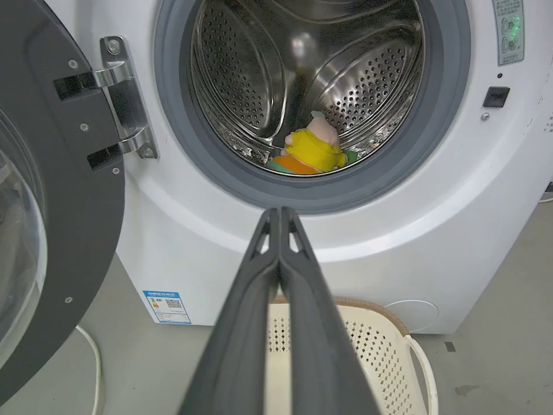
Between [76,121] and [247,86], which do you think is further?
[247,86]

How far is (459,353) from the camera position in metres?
0.538

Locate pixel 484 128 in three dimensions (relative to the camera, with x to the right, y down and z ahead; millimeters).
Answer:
(241, -92, 309)

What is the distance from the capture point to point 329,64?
1.751 feet

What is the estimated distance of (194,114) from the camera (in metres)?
0.353

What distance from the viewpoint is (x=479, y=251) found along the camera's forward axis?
0.396 metres

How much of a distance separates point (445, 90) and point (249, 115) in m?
0.334

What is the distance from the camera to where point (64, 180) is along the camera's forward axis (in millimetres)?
276

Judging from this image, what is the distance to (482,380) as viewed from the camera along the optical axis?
496 millimetres

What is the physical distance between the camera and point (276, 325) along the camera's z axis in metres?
0.504

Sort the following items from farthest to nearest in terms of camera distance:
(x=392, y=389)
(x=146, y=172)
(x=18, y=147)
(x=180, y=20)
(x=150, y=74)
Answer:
1. (x=392, y=389)
2. (x=146, y=172)
3. (x=150, y=74)
4. (x=180, y=20)
5. (x=18, y=147)

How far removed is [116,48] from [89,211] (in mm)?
179

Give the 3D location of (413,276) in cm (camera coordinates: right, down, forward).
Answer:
(21.7, 11.0, 43.9)

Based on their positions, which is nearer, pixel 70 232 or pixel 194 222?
pixel 70 232

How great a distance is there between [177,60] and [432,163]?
325 mm

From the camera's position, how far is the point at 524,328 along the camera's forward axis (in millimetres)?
561

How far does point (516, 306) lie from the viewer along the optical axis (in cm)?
60.1

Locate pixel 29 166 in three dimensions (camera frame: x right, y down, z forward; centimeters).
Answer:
(-22.3, -3.7, 24.8)

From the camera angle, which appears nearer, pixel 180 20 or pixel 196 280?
pixel 180 20

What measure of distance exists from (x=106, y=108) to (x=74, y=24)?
0.086 metres

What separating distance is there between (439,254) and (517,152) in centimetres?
17.3

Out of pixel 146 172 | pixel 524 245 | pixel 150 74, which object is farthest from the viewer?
pixel 524 245

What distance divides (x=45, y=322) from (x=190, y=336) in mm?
343
